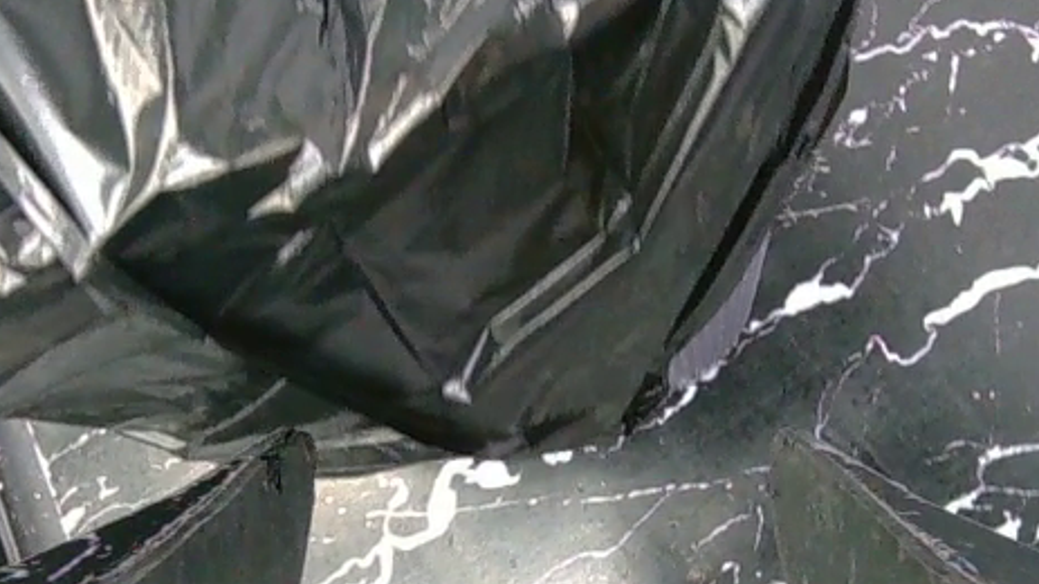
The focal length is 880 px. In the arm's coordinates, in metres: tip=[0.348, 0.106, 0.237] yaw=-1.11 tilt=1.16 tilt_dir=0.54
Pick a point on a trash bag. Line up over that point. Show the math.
Trash bag: pixel (414, 104)
Going straight down, the gripper lands at: (653, 540)
Error right in the picture ≈ 0.002 m
Error up in the picture ≈ 0.022 m
Picture right, in the arm's axes = (cos(yaw), sin(yaw)) = (cos(-1.11), sin(-1.11)) = (0.445, -0.896)
Picture up, in the arm's axes = (-sin(yaw), cos(yaw)) = (0.896, 0.445)
Move = error right * picture right + error up * picture up = 0.002 * (0.445, -0.896) + 0.022 * (0.896, 0.445) = (0.021, 0.008) m
New position = tip + move = (0.348, 0.106) + (0.021, 0.008) = (0.369, 0.114) m
Distance to move = sqrt(0.021^2 + 0.008^2) = 0.022 m
Lined up already (within 0.02 m)? 0.022 >= 0.02, so no
